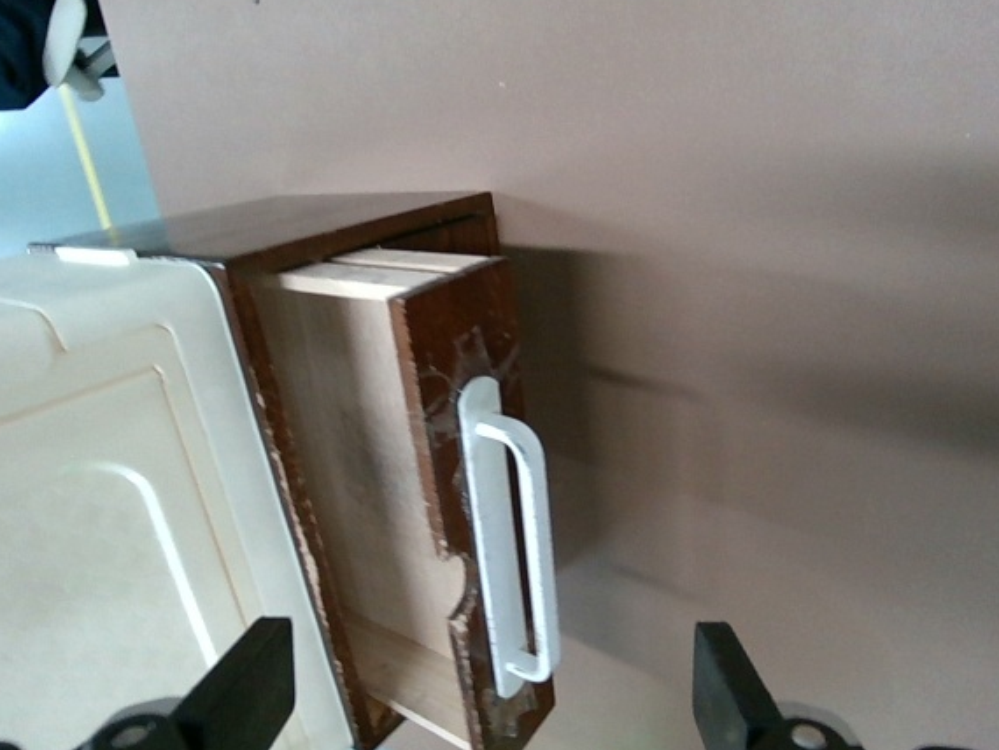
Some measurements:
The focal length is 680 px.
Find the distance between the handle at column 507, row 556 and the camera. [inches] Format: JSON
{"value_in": 15.0}
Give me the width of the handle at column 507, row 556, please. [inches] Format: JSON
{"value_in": 1.7}
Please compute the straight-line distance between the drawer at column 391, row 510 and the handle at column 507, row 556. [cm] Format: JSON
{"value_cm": 10.2}
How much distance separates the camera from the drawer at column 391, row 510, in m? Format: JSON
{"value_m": 0.444}
